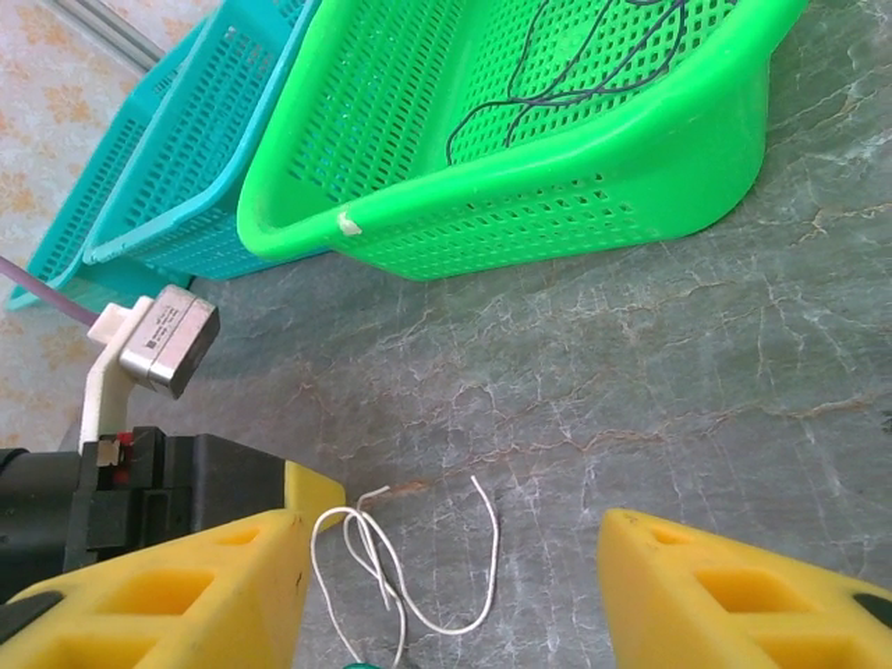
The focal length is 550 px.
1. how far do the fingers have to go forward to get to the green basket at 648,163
roughly 10.3cm
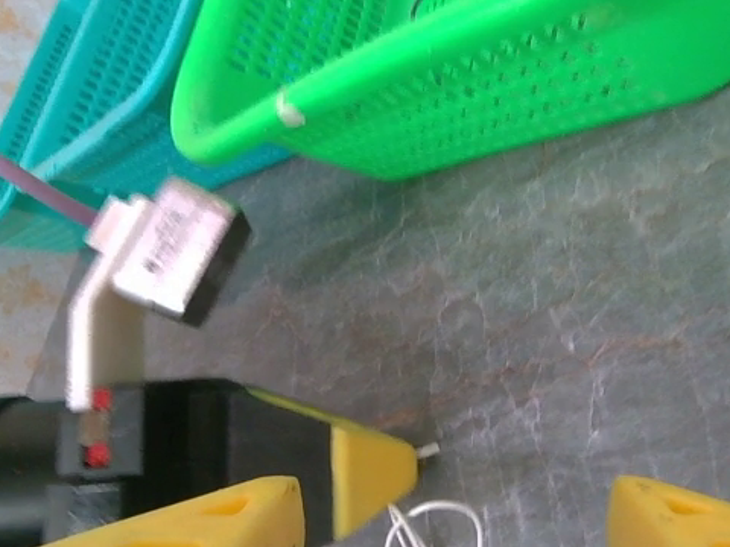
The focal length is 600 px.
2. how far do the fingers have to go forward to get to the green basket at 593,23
roughly 9.4cm
